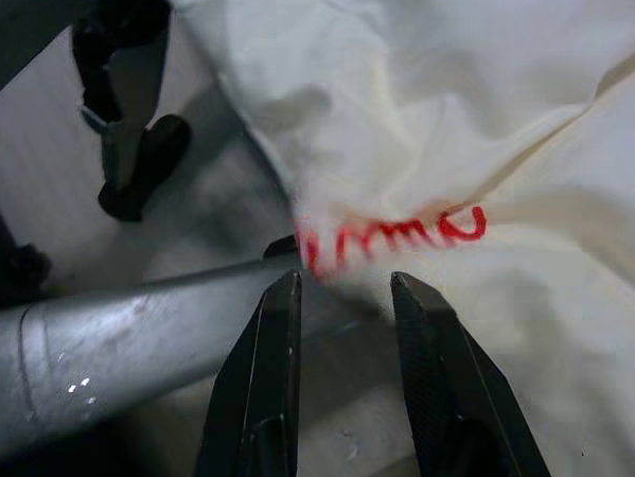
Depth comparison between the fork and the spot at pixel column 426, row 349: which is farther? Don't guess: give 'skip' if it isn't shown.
skip

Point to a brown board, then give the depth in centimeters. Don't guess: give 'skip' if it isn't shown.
skip

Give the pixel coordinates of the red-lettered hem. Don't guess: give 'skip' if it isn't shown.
column 394, row 230

